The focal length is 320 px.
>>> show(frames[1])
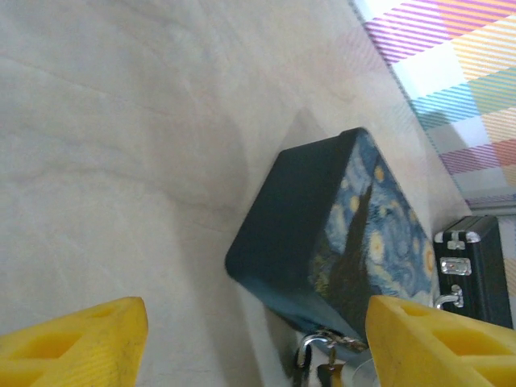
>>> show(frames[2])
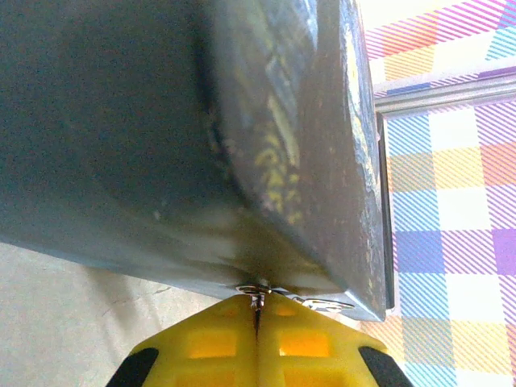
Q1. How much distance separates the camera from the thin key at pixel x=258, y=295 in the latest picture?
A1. It's about 92 mm away.

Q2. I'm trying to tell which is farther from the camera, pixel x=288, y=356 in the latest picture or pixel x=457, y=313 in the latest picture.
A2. Pixel x=457, y=313 in the latest picture is more distant.

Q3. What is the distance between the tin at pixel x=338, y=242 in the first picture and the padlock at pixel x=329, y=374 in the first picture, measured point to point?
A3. The distance is about 111 mm.

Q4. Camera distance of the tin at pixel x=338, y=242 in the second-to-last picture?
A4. Depth: 190 mm.

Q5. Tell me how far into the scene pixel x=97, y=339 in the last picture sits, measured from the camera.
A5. It's roughly 94 mm from the lens.

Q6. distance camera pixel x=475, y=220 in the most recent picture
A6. 637 mm.

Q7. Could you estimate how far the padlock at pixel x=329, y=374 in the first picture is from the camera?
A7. Depth: 230 mm.

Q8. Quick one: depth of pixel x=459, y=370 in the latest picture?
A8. 595 mm.

